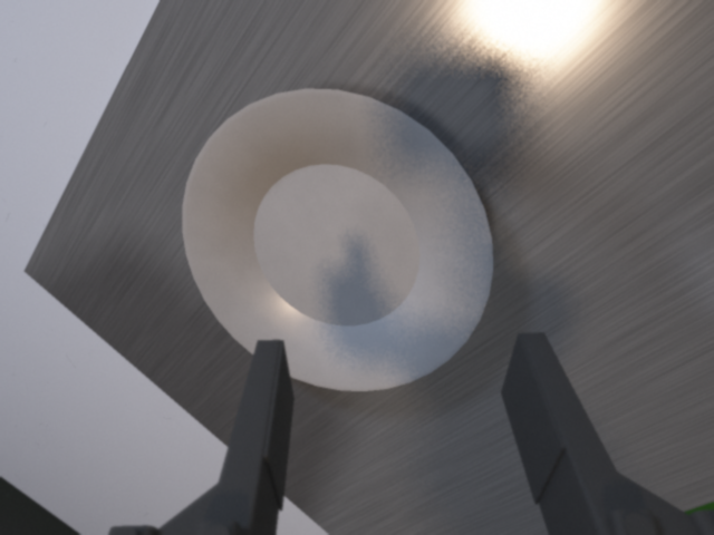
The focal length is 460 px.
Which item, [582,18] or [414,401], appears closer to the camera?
[582,18]

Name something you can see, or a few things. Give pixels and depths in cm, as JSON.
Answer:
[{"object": "plate", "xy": [338, 239], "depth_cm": 25.1}]

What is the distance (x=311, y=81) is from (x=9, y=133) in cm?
20.6

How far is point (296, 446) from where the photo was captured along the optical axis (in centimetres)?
33.4

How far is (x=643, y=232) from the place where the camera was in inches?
8.35

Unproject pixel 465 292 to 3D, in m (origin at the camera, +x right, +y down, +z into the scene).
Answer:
(0.055, 0.013, 0.232)

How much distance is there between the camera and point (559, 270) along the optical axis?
0.753 feet

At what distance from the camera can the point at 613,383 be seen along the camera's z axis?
9.74 inches

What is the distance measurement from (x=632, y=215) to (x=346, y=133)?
0.137 m

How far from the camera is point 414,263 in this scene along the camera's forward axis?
24.5 cm

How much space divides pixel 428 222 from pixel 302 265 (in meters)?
0.079

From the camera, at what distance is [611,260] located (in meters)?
0.221

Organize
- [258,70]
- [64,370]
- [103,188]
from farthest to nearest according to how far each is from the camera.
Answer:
[64,370], [103,188], [258,70]

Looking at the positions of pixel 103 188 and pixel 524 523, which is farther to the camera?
pixel 524 523

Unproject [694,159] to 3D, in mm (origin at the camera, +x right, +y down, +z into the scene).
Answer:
(143, -46, 195)

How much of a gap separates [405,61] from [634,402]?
21.4cm

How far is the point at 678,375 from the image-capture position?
236mm

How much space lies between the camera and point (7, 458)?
456 millimetres
